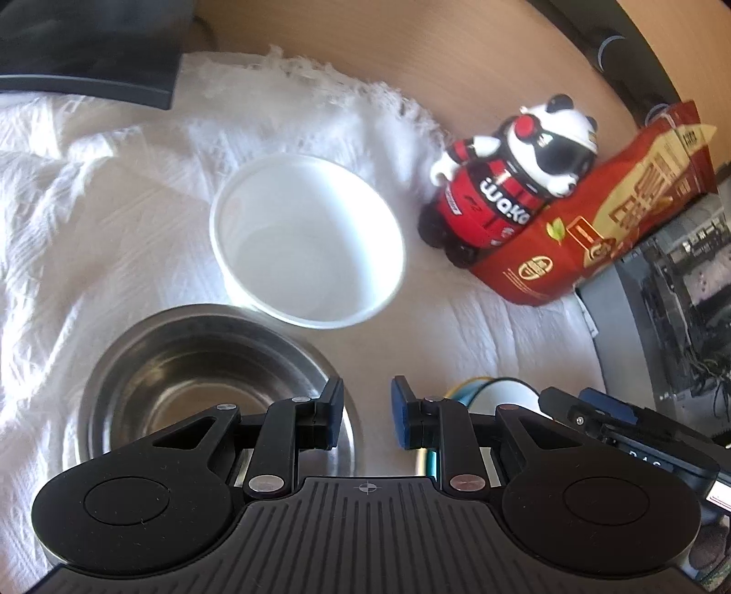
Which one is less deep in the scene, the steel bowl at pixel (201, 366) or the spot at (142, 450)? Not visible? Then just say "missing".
The spot at (142, 450).

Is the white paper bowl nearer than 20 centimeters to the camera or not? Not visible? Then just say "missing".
No.

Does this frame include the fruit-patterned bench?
No.

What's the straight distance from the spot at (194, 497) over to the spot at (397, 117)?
About 38.9 centimeters.

